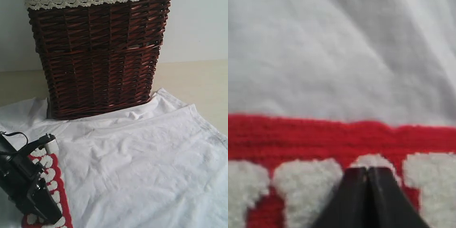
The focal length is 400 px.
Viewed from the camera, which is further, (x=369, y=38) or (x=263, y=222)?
(x=369, y=38)

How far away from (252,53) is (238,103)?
1.3cm

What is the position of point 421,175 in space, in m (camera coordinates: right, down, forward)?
(0.026, 0.020, 0.131)

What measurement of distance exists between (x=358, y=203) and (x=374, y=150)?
0.099ft

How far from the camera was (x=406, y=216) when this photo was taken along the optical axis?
8.8 cm

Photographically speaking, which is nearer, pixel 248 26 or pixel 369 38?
pixel 248 26

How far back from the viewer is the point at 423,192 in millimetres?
131

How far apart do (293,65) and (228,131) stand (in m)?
0.025

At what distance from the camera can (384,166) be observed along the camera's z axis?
124 mm

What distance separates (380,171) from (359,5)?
0.052 metres

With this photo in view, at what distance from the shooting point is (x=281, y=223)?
10.6cm

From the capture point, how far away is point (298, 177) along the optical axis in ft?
0.356

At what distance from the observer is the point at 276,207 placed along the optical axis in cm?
10.6

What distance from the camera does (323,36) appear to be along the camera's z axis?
116 mm

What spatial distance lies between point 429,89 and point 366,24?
0.032m

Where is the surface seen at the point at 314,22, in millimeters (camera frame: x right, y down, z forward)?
(-8, -26, 115)

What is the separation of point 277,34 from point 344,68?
0.075 ft

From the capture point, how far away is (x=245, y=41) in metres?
0.103

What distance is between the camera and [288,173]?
0.353 ft

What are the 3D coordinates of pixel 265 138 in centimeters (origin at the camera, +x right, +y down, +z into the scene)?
(-2.0, 0.6, 10.6)
